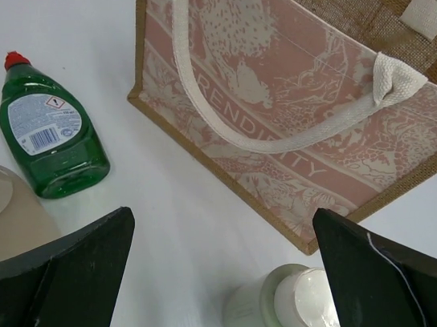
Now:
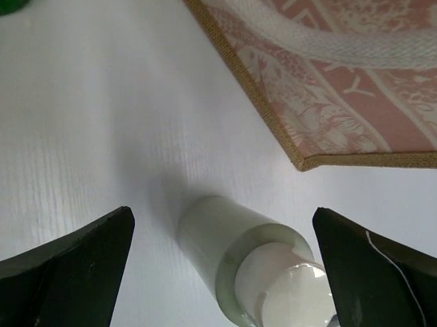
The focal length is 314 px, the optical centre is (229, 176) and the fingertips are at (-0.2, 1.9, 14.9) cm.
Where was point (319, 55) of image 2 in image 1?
[281, 150]
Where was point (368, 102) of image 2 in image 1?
[325, 177]
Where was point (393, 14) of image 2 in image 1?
[309, 122]
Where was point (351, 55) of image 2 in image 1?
[296, 144]
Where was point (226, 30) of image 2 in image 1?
[226, 169]
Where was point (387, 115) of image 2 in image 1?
[340, 181]
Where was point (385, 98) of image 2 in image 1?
[332, 169]
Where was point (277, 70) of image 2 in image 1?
[266, 180]
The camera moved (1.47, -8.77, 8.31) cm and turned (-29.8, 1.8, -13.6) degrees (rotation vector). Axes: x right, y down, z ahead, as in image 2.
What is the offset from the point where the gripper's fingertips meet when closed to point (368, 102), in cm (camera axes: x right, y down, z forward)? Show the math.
In image 1: (325, 177)
Lens distortion: small
With the camera's turn undone = (325, 177) rotated by (29.8, -1.8, 13.6) degrees = (343, 27)
Parallax in y = 27 - 102 = -75 px
Pixels from centre = 27 - 176 = -149 px
Depth = (focal length · move down - pixels from centre · move ahead) / parallax = (314 · (-8.77) - (-149) · 8.31) / (-75) = (-2753.78 - (-1238.19)) / (-75) = -1515.59 / (-75) = 20.2 cm
Right of the camera = (x - centre x) · depth / focal length = (368 - 229) · 20.2 / 314 = 8.9 cm
Down from the camera = (y - centre y) · depth / focal length = (102 - 176) · 20.2 / 314 = -4.8 cm
Offset = (right, down, depth) - fingertips = (8.9, -4.8, 20.2) - (-0.2, 1.9, 14.9) = (9.1, -6.7, 5.3) cm
Would closing now pinch that exact spot? no
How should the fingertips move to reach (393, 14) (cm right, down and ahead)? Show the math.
In image 1: (309, 122)
Lens distortion: small
With the camera's turn undone = (309, 122) rotated by (29.8, -1.8, 13.6) degrees = (353, -52)
Parallax in y = -52 - 14 = -66 px
Pixels from centre = -52 - 176 = -228 px
Depth = (focal length · move down - pixels from centre · move ahead) / parallax = (314 · (-8.77) - (-228) · 8.31) / (-66) = (-2753.78 - (-1894.68)) / (-66) = -859.1 / (-66) = 13.0 cm
Right of the camera ≈ 6.9 cm
Down from the camera ≈ -6.9 cm
Offset = (right, down, depth) - fingertips = (6.9, -6.9, 13.0) - (-0.2, 1.9, 14.9) = (7.1, -8.8, -1.9) cm
Would closing now pinch that exact spot? no
